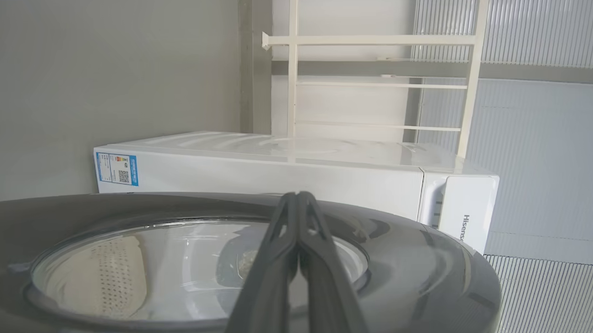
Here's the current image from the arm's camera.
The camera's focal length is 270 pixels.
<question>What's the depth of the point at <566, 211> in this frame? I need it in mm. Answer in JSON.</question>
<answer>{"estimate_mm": 1091}</answer>
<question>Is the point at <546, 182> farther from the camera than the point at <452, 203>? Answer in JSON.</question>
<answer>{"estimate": true}</answer>
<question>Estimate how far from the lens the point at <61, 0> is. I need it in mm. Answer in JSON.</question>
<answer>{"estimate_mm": 476}</answer>
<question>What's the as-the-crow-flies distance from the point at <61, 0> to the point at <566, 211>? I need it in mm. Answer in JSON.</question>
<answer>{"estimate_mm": 1770}</answer>
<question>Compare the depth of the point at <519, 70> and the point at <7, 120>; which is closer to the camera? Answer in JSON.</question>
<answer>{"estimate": "point at <7, 120>"}</answer>
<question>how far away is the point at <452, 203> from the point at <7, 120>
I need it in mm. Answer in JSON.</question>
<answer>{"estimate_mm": 724}</answer>
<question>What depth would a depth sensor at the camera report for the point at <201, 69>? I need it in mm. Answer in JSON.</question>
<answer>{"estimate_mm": 871}</answer>
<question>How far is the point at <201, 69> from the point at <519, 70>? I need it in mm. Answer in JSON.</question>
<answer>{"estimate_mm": 1183}</answer>
